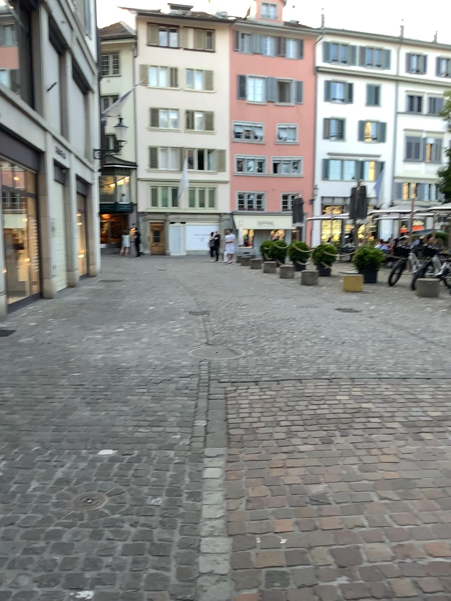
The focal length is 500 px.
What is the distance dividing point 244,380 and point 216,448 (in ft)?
5.15

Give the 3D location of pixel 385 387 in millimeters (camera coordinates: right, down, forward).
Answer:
(1398, 813, 4336)

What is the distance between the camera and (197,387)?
4555 mm

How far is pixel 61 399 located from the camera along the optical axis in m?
4.09

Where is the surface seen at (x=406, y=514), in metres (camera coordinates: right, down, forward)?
(0.86, 1.04, 2.35)

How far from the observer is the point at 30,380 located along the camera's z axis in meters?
4.58

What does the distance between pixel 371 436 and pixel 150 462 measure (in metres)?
1.43

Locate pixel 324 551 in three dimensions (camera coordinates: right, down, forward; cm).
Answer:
(42, 109, 210)

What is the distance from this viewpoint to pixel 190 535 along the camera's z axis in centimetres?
226

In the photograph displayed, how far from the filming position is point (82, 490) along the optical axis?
8.61 ft

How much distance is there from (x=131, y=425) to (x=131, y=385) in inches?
39.4

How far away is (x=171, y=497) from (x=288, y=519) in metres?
0.62

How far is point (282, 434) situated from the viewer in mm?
3389

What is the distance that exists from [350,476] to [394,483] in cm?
23

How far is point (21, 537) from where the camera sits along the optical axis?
2.21m

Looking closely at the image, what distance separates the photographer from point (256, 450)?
314 centimetres

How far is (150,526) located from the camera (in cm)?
232
